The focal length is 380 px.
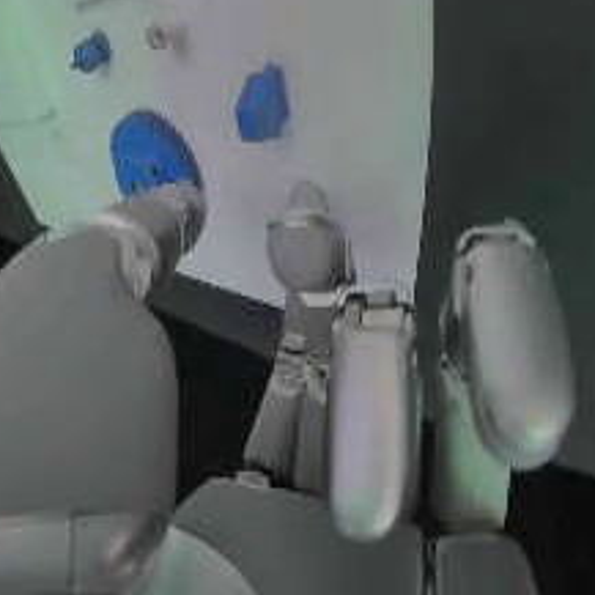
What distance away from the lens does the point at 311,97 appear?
0.147 meters

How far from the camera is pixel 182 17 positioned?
140 mm

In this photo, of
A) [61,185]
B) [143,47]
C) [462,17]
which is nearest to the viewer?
[462,17]

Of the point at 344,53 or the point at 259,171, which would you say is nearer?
the point at 344,53

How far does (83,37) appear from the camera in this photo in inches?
6.45

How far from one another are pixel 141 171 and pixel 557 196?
0.205m

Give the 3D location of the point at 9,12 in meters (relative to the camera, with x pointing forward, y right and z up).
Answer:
(0.158, -0.174, 0.144)

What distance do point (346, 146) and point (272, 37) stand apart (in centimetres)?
4.8

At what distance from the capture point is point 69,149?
24.1 cm

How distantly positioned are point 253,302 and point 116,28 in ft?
0.573

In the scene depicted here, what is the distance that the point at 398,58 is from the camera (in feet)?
0.402

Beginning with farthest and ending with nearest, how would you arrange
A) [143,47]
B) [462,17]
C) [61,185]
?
[61,185] → [143,47] → [462,17]

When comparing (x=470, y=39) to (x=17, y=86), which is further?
(x=17, y=86)

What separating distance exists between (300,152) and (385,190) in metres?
0.041

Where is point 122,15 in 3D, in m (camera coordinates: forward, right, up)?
(0.148, -0.082, 0.111)

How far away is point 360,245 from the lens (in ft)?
0.619

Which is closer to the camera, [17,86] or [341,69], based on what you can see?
[341,69]

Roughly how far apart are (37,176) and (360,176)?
1.004 feet

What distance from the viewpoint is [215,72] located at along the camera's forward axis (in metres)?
0.155

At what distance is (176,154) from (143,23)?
0.188 feet

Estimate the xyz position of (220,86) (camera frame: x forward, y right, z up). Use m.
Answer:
(0.159, -0.034, 0.078)

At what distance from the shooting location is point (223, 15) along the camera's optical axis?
134mm

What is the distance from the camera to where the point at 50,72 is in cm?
18.9
